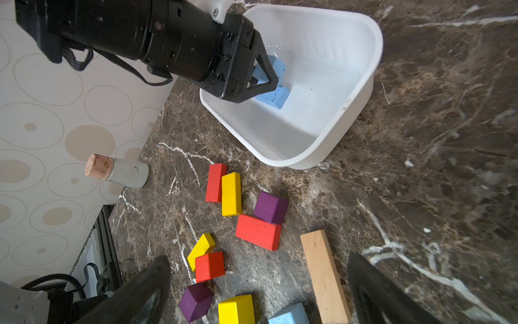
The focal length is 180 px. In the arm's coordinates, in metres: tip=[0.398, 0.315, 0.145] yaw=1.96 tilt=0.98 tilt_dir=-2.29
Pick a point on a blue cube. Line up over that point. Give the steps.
Blue cube: at (288, 312)
Spot straight below the gripper: (322, 251)
Gap right in the picture ~ -0.035 m
Gap up in the picture ~ -0.051 m
Picture right, in the arm's axes = (cos(yaw), sin(yaw)) = (cos(1.96), sin(1.96)) = (-0.379, 0.925)
Picture up, in the arm's axes = (-sin(yaw), cos(yaw)) = (-0.925, -0.379)
Move = gap right * picture right + gap up * picture up = -0.035 * (-0.379, 0.925) + (-0.051) * (-0.925, -0.379) = (0.060, -0.013) m
Target = tip + move = (0.398, 0.315) + (0.060, -0.013) = (0.458, 0.302) m
Length of the move = sqrt(0.060**2 + (-0.013)**2) = 0.061 m
Lined up to begin with (within 0.02 m)? 0.061 >= 0.02, so no
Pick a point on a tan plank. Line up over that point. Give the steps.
Tan plank: at (331, 301)
Spot straight below the gripper: (322, 251)
Gap right in the picture ~ 0.003 m
Gap up in the picture ~ -0.041 m
Picture right, in the arm's axes = (cos(yaw), sin(yaw)) = (cos(1.96), sin(1.96)) = (-0.379, 0.925)
Picture up, in the arm's axes = (-sin(yaw), cos(yaw)) = (-0.925, -0.379)
Move = gap right * picture right + gap up * picture up = 0.003 * (-0.379, 0.925) + (-0.041) * (-0.925, -0.379) = (0.037, 0.018) m
Target = tip + move = (0.398, 0.315) + (0.037, 0.018) = (0.435, 0.333) m
Length of the move = sqrt(0.037**2 + 0.018**2) = 0.041 m
Lined up to begin with (within 0.02 m)? 0.041 >= 0.02, so no
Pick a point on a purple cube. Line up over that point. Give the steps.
Purple cube: at (197, 299)
Spot straight below the gripper: (322, 251)
Gap right in the picture ~ -0.173 m
Gap up in the picture ~ -0.062 m
Picture right, in the arm's axes = (cos(yaw), sin(yaw)) = (cos(1.96), sin(1.96)) = (-0.379, 0.925)
Picture up, in the arm's axes = (-sin(yaw), cos(yaw)) = (-0.925, -0.379)
Move = gap right * picture right + gap up * picture up = -0.173 * (-0.379, 0.925) + (-0.062) * (-0.925, -0.379) = (0.123, -0.137) m
Target = tip + move = (0.398, 0.315) + (0.123, -0.137) = (0.521, 0.178) m
Length of the move = sqrt(0.123**2 + (-0.137)**2) = 0.184 m
Lined up to begin with (within 0.02 m)? 0.184 >= 0.02, so no
